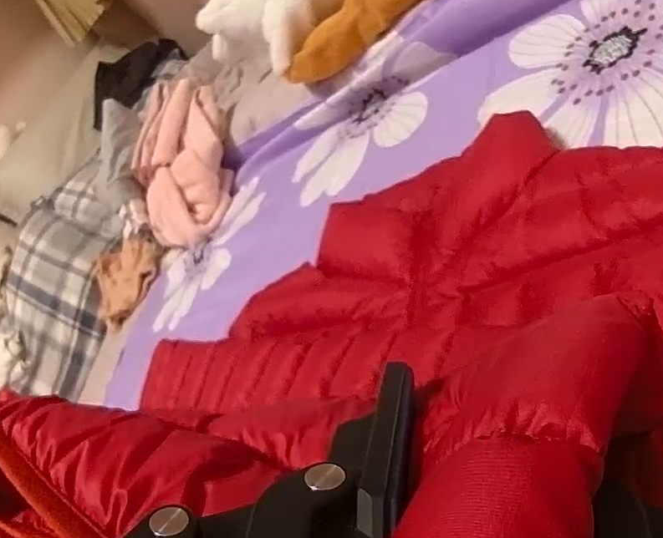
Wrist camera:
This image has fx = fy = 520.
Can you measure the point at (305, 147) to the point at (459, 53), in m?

0.254 m

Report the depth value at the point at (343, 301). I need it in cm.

33.9 cm

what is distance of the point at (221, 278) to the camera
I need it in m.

0.626 m

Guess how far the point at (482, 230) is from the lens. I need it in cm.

26.6 cm

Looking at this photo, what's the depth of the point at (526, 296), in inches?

8.4 in

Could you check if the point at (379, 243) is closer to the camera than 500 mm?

Yep

